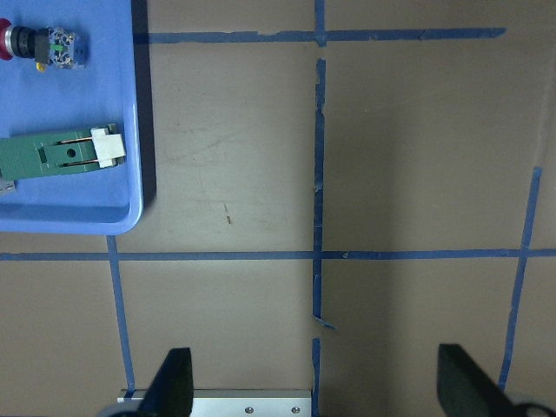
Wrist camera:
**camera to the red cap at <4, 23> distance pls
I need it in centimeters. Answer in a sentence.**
In this image, the depth of the red cap at <4, 23> is roughly 38.6cm.

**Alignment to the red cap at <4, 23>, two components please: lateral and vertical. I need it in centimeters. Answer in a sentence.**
The alignment correction needed for the red cap at <4, 23> in the gripper's own frame is 28.0cm left and 21.3cm up.

